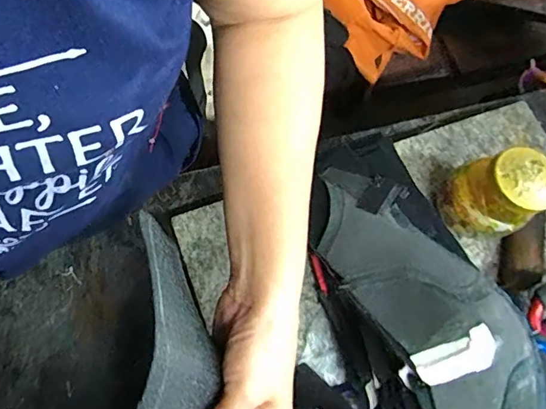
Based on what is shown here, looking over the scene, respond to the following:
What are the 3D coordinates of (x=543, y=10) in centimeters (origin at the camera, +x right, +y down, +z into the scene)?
(42.6, -31.4, 79.7)

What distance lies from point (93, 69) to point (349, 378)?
1.091ft

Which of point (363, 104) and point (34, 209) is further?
point (363, 104)

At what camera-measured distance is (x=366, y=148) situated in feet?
1.509

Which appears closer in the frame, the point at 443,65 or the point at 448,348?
the point at 448,348

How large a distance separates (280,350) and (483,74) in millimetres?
730

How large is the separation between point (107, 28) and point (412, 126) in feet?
1.365

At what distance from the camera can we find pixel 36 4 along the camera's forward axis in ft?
0.515

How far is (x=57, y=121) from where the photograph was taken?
0.205 metres

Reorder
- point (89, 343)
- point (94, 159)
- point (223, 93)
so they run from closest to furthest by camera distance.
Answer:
point (94, 159), point (223, 93), point (89, 343)

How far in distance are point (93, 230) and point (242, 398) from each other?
0.666 ft

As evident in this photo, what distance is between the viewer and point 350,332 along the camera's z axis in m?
0.405

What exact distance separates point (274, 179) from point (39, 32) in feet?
0.615

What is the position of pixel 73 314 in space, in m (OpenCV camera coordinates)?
(-0.188, 0.103, 0.423)

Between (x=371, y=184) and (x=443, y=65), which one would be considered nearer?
(x=371, y=184)

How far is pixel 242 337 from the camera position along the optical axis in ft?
1.023

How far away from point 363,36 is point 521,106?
11.03 inches

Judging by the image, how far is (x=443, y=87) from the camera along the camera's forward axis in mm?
876

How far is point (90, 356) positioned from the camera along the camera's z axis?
41.8 centimetres

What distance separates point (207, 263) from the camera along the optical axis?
0.441 meters

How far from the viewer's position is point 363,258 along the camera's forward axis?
38.4 centimetres

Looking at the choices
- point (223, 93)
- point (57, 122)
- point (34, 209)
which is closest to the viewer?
point (57, 122)

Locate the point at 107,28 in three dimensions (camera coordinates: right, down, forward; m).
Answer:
(-0.069, -0.074, 0.182)
